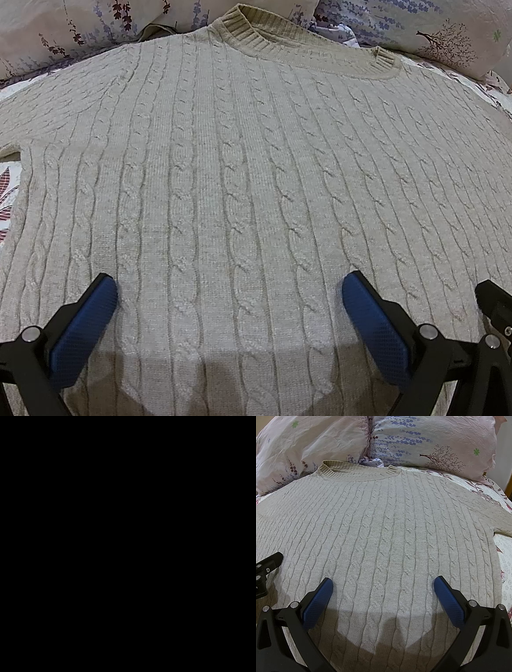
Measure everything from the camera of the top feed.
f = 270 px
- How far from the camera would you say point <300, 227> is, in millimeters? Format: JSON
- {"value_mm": 127}
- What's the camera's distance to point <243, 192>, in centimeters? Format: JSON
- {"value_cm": 13.2}
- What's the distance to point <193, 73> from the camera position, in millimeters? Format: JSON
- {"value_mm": 184}
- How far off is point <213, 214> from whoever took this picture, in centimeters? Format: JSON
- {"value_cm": 12.3}
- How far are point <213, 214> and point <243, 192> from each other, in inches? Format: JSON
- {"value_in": 0.8}
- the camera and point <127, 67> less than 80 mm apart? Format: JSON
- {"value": false}
